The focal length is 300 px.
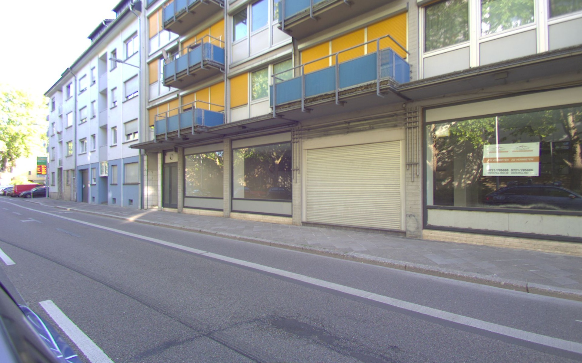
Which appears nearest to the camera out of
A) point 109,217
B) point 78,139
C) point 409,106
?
point 409,106

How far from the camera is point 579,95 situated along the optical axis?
5.90 metres

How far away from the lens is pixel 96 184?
81.6 ft

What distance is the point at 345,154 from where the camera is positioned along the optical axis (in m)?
9.36

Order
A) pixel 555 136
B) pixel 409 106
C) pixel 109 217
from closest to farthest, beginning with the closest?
pixel 409 106 < pixel 555 136 < pixel 109 217

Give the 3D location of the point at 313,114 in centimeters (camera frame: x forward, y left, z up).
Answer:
(945, -85, 200)

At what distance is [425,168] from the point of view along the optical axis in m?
7.80

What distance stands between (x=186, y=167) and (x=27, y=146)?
8267 centimetres

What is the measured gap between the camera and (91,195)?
2561 cm

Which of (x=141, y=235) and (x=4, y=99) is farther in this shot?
(x=4, y=99)

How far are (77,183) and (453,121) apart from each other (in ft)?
105

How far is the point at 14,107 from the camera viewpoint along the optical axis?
75.3 m

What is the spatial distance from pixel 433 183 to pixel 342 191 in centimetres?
258

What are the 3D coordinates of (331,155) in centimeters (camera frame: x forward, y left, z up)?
(972, -144, 79)

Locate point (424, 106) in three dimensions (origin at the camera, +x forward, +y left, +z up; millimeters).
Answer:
(7821, -3573, 1869)

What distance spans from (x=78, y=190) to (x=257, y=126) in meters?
25.6

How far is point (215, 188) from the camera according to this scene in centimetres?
1731

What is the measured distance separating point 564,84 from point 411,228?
428 cm

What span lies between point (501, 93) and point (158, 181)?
53.3 ft

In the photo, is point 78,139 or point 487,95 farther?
point 78,139

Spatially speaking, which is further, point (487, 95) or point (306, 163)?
point (306, 163)

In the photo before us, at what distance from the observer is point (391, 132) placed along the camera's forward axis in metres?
8.39

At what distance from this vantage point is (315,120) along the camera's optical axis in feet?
32.9
